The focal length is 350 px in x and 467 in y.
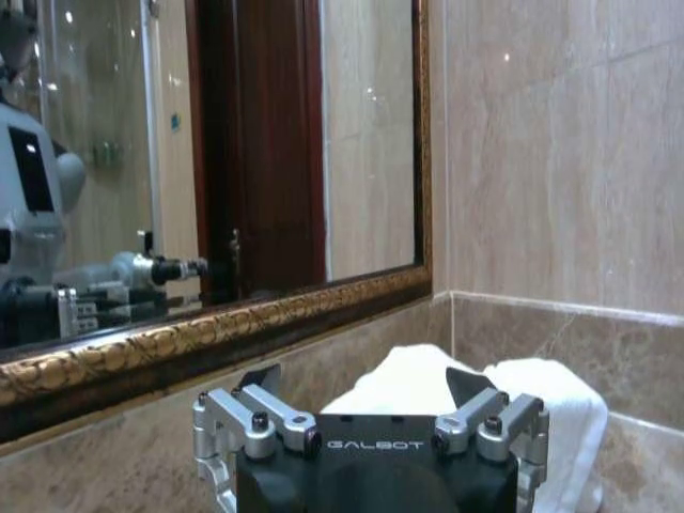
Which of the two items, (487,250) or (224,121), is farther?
(224,121)

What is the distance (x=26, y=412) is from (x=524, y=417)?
1.075 feet

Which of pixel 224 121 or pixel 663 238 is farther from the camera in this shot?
pixel 224 121

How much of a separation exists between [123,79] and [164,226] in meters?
0.728

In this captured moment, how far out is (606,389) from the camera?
53.7 centimetres

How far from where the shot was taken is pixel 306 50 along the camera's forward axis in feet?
3.342

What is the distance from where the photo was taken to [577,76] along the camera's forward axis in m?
0.562

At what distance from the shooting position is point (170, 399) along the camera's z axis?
0.327 meters

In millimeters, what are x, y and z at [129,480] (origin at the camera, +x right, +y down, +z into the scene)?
(-187, 145, 303)

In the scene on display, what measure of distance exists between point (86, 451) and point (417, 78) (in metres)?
0.597

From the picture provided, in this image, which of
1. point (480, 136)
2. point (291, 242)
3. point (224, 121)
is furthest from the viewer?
point (224, 121)

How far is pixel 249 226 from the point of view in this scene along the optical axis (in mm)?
1462

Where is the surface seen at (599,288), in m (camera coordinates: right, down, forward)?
(0.406, 0.034, 0.551)

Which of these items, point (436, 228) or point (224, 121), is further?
point (224, 121)

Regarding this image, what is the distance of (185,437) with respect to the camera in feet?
1.103

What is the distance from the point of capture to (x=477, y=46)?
671 mm

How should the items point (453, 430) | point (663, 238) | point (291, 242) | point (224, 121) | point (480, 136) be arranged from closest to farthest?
point (453, 430)
point (663, 238)
point (480, 136)
point (291, 242)
point (224, 121)

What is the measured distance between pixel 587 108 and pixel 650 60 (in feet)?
0.272

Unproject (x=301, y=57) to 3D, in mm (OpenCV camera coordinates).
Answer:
(-142, -506, 1162)

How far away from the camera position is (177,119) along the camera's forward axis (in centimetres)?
166.1

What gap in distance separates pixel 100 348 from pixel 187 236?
1458mm

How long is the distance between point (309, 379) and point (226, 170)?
126.7 centimetres

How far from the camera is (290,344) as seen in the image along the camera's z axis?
0.429 m
